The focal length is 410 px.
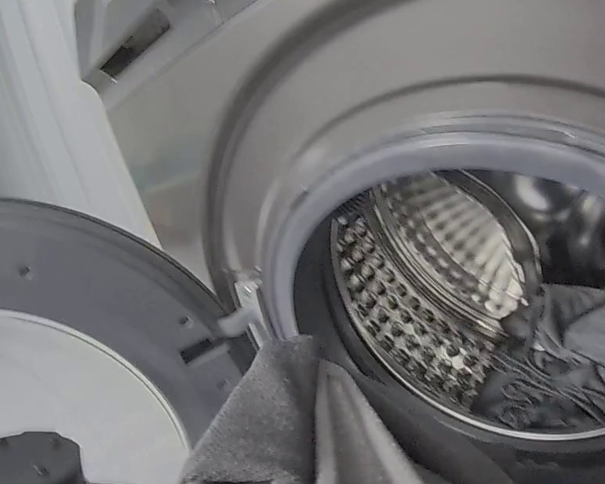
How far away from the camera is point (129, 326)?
0.311 m

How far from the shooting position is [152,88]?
291 millimetres

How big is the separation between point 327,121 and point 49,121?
1.963 meters

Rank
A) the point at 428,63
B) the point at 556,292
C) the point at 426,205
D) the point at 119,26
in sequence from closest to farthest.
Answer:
the point at 428,63
the point at 119,26
the point at 556,292
the point at 426,205

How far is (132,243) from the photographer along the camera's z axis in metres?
0.317

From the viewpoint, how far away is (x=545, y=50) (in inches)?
5.28

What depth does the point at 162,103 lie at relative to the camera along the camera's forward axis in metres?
0.291

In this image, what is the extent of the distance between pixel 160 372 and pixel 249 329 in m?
0.086

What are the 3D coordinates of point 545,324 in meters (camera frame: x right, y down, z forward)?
(0.261, 0.099, 0.411)

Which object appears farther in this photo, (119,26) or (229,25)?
(119,26)

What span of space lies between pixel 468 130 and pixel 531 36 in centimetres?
5.0

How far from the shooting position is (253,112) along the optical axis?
0.249 m

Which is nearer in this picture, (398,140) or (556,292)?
(398,140)

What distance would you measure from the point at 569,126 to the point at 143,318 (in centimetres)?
30.8

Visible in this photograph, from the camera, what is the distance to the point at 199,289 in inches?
13.65

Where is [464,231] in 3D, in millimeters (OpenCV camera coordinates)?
(209, -8, 512)

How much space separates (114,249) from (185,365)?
11.0 centimetres

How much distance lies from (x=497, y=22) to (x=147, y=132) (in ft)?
0.931

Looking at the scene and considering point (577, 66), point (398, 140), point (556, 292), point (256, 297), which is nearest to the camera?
point (577, 66)

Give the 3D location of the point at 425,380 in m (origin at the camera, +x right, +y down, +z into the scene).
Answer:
(0.127, 0.147, 0.420)

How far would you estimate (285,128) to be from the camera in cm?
24.2

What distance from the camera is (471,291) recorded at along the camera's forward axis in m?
0.521

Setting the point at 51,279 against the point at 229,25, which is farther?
the point at 51,279
